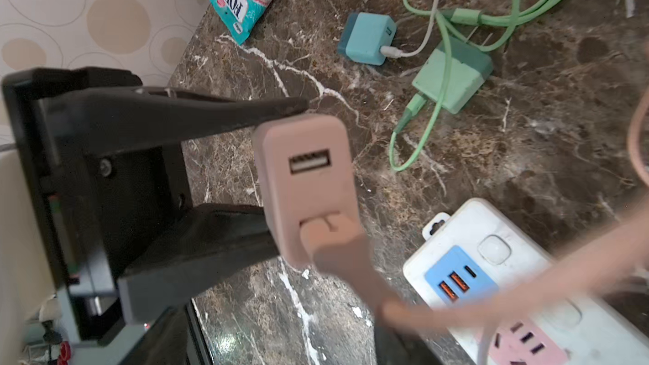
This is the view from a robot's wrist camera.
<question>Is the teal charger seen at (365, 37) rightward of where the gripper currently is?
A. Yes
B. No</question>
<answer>A</answer>
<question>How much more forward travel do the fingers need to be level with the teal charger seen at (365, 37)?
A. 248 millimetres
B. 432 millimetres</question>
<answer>A</answer>
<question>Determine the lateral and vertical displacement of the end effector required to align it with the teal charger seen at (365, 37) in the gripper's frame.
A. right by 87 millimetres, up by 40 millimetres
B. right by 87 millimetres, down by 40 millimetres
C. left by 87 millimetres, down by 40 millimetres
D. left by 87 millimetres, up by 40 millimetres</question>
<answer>A</answer>
